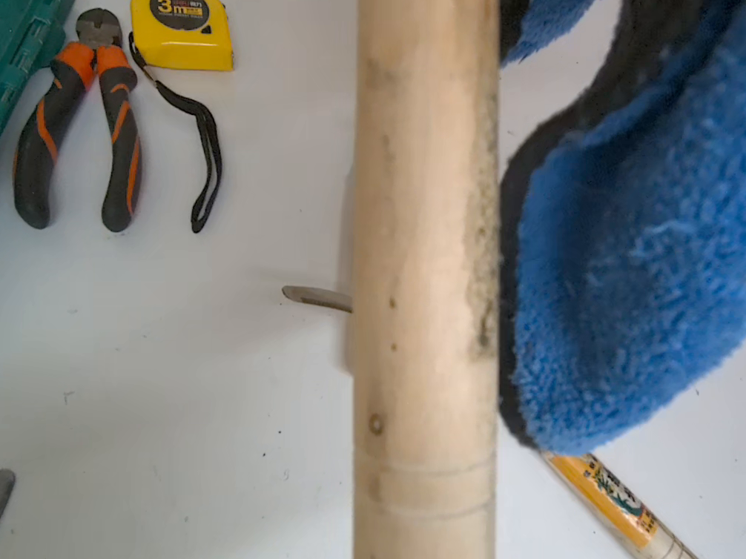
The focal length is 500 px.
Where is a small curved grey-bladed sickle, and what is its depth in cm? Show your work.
Location: (423, 247)
Edges: (348, 323), (497, 323)
Span in the image = 497 − 348 = 149 px
Real span ≈ 2.1 cm
Depth = focal length × real span ÷ span in the image = 500 × 2.1 ÷ 149 = 7.0 cm
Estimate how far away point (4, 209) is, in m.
0.26
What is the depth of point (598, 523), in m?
0.28
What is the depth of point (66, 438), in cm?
22.7
